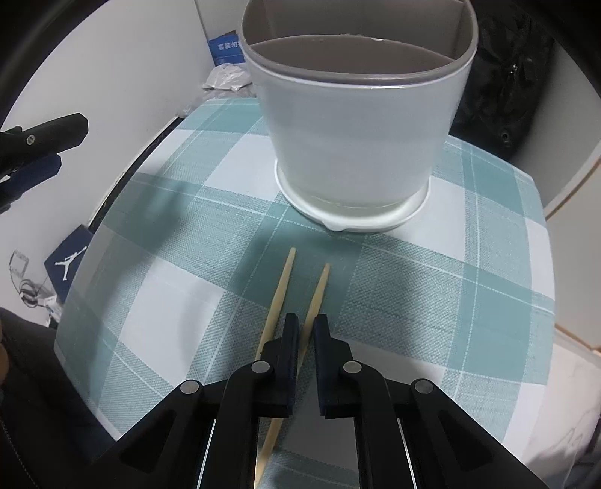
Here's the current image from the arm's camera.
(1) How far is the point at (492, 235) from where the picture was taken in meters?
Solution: around 0.140 m
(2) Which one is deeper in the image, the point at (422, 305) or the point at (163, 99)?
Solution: the point at (163, 99)
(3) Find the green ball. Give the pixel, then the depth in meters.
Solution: not visible
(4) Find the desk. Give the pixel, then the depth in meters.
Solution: (470, 293), 0.125 m
